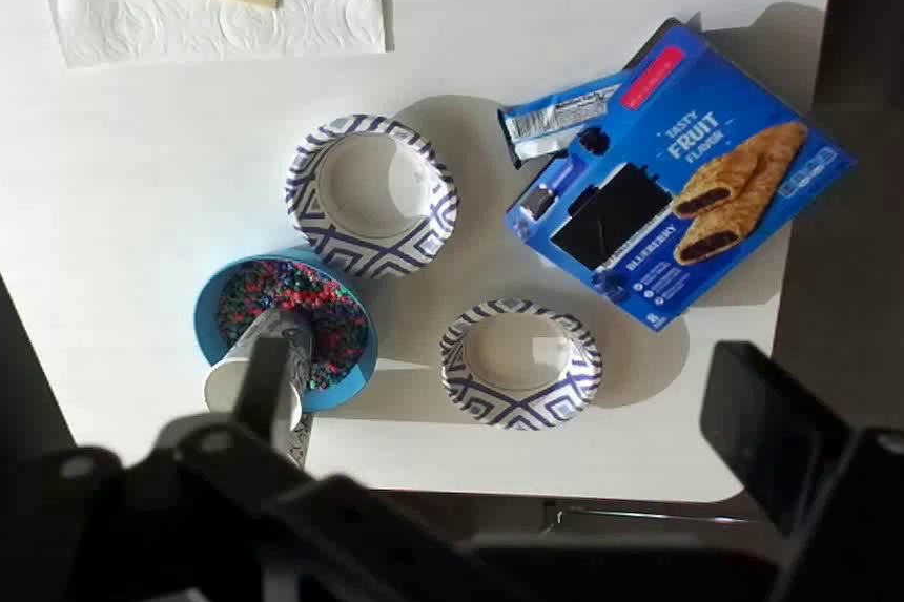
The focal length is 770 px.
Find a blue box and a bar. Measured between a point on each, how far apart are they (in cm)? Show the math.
Blue box: pixel (672, 178), depth ≈ 57.8 cm
Bar: pixel (560, 118), depth ≈ 59.1 cm
Offset across the image ≈ 9.3 cm
Depth offset = 59.1 - 57.8 = 1.3 cm
Total distance = √(offset across the image² + depth offset²) = √(9.3² + 1.3²) = 9.4 cm
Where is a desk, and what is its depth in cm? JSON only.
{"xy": [146, 193], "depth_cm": 73.3}
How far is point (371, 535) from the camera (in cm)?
8.8
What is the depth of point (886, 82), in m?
1.221
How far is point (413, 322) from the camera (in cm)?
74.8
